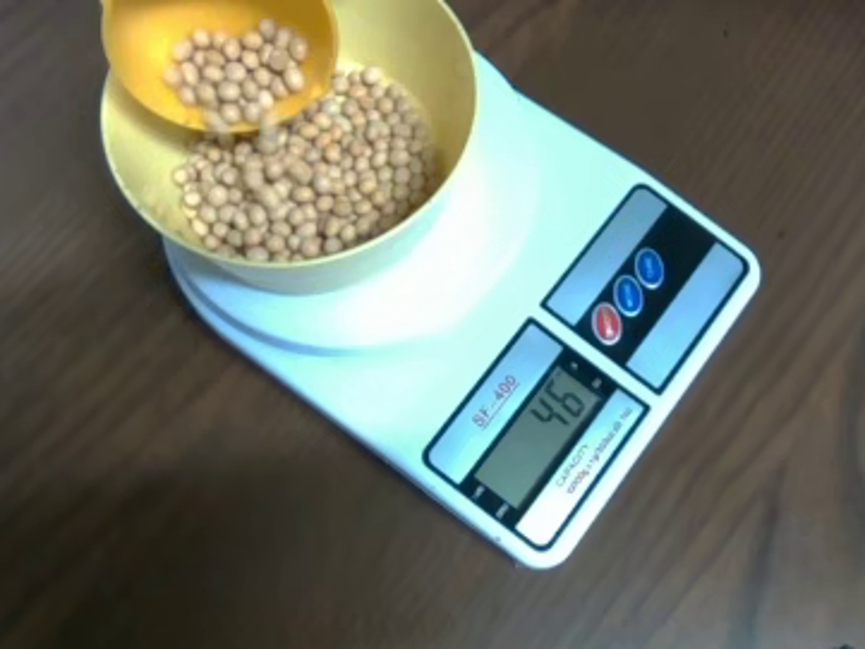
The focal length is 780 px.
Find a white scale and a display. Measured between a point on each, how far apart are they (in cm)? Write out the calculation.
White scale: pixel (501, 360), depth ~ 28.2 cm
Display: pixel (554, 415), depth ~ 28.0 cm
Difference in the image plane ~ 2.7 cm
Depth difference = 28.2 - 28.0 = 0.2 cm
Straight-line distance = sqrt(difference in the image plane**2 + depth difference**2) = sqrt(2.7**2 + 0.2**2) = 2.7 cm
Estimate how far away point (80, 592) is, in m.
0.276
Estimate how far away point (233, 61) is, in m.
0.263
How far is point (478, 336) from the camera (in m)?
0.283
